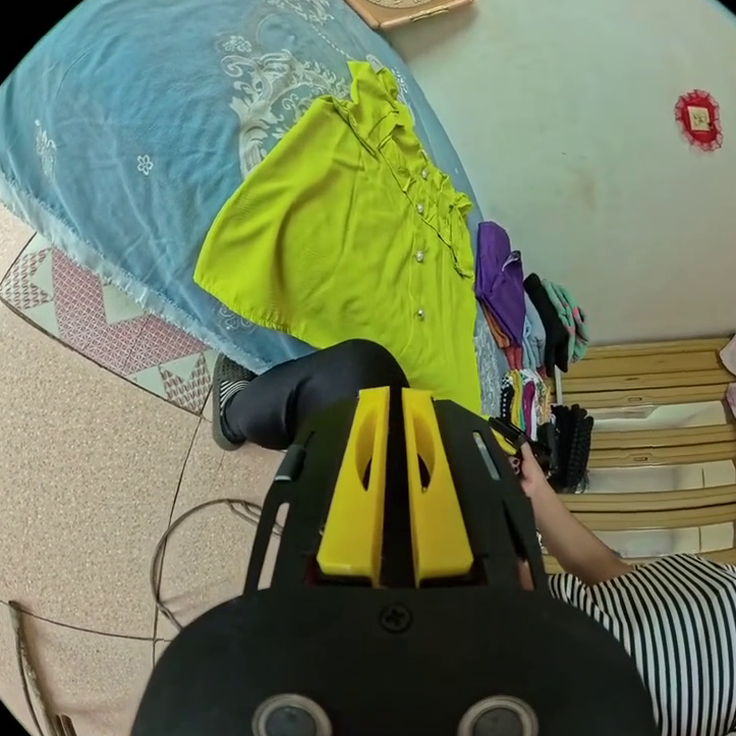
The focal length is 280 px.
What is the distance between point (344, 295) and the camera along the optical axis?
383mm

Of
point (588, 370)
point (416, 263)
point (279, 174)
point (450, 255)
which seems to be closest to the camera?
point (279, 174)

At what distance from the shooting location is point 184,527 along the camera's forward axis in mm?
622

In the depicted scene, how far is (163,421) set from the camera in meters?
0.640

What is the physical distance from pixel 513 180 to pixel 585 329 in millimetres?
743

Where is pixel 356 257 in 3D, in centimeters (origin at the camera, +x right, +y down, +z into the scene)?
(-1.8, -15.9, 39.4)

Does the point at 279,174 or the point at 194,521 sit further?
the point at 194,521

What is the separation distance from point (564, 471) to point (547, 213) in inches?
50.93

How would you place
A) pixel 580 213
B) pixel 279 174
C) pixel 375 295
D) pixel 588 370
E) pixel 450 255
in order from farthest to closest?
pixel 588 370 → pixel 580 213 → pixel 450 255 → pixel 375 295 → pixel 279 174

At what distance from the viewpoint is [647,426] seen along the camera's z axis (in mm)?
1237

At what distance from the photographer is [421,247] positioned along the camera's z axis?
589 millimetres

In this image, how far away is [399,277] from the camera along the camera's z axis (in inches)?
19.38

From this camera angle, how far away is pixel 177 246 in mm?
309

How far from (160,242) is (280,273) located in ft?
0.614

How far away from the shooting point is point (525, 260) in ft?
4.533

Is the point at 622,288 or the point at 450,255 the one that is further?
the point at 622,288

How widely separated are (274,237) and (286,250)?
0.077ft

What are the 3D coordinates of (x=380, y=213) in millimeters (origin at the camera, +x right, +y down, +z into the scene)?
(17, -274, 468)

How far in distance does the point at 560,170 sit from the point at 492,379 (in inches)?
39.05

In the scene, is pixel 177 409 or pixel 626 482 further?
pixel 626 482

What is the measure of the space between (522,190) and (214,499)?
1690 millimetres

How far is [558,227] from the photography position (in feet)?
3.740

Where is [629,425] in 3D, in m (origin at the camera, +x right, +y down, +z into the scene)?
(1.692, 0.322, 1.321)
